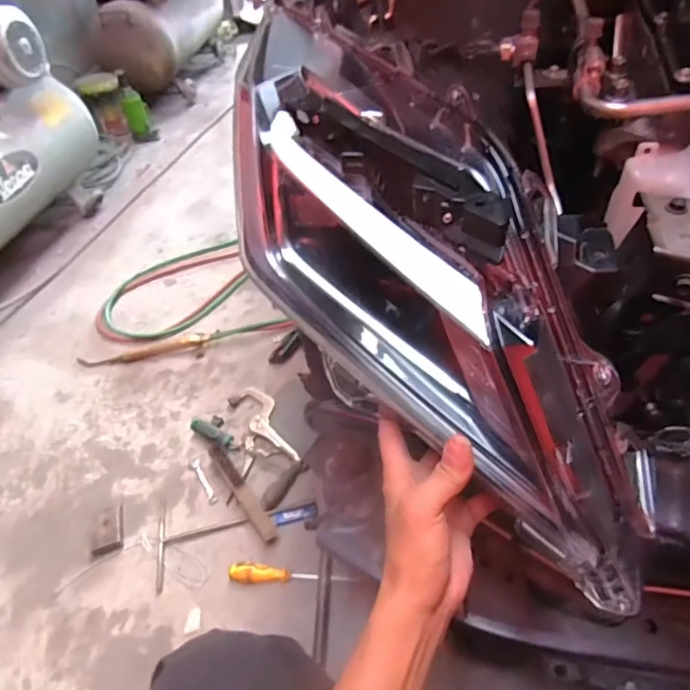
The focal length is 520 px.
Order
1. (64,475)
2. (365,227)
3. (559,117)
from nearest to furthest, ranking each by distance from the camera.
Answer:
(365,227) → (559,117) → (64,475)

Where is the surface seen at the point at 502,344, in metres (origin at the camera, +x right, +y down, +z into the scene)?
(0.107, -0.001, 0.350)

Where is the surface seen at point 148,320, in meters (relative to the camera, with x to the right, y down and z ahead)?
(-0.519, -0.066, 1.428)

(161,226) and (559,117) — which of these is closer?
(559,117)

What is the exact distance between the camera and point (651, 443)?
389 mm

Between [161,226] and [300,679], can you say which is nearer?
[300,679]

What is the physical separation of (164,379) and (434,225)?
1.044 metres

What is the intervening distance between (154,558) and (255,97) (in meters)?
0.826

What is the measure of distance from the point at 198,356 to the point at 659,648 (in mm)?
1076

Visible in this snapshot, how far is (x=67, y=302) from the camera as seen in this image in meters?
1.495

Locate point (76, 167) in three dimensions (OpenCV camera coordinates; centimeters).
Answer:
(-85.0, -56.5, 171.7)

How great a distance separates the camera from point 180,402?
48.56 inches

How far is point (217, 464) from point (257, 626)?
1.025 feet

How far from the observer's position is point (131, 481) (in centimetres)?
109.3

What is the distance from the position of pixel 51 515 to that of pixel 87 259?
0.876 m

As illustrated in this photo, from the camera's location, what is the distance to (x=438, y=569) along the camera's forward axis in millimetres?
351

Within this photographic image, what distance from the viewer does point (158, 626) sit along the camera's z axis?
0.900 meters

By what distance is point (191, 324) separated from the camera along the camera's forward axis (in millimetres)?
1403

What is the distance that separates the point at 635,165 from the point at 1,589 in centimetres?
116.9

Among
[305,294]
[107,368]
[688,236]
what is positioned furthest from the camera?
[107,368]

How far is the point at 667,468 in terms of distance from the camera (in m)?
0.431

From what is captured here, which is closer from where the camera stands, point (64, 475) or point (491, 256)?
point (491, 256)

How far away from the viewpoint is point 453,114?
1.289ft
